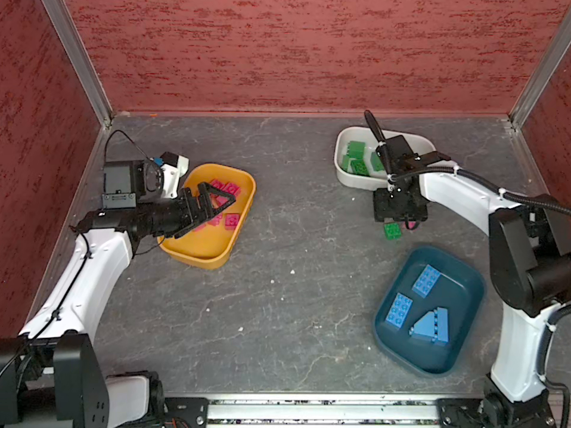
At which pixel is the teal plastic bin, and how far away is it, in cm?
(460, 287), 91.5 cm
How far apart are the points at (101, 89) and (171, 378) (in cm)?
79.1
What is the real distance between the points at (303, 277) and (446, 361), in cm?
31.9
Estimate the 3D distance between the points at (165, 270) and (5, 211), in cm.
33.2
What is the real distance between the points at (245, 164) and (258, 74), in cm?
24.8
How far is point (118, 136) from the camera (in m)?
1.198
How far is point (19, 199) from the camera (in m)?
0.885
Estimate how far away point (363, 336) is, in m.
0.854
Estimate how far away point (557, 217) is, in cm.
54.6
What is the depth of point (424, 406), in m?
0.787
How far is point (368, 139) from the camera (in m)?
1.172
